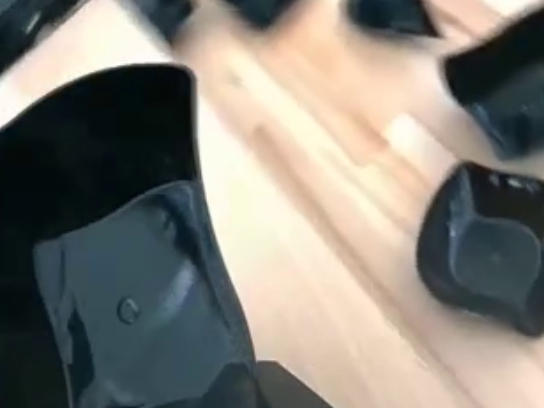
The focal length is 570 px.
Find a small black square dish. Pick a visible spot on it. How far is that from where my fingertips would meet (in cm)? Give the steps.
Where the fingertips would meet: at (252, 388), depth ≈ 10.9 cm
Small black square dish: at (502, 241), depth ≈ 32.8 cm
Forward = object depth − fingertip depth = 32.8 − 10.9 = 21.9 cm
Right of the fingertips ≈ 16.6 cm
Down from the fingertips ≈ -4.7 cm
Total distance = √(forward² + right² + down²) = √(21.9² + 16.6² + (-4.7)²) = 27.9 cm
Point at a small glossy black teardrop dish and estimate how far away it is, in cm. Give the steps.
Pixel: (387, 11)
Edges: (345, 6), (424, 3)
Apparent span = √((424 − 345)² + (6 − 3)²) = 79 px
Physical span ≈ 5.9 cm
Distance = focal length × physical span ÷ apparent span = 570 × 5.9 ÷ 79 = 42.6 cm
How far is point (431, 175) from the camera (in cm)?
37.0
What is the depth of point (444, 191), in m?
0.342
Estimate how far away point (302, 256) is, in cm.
22.7
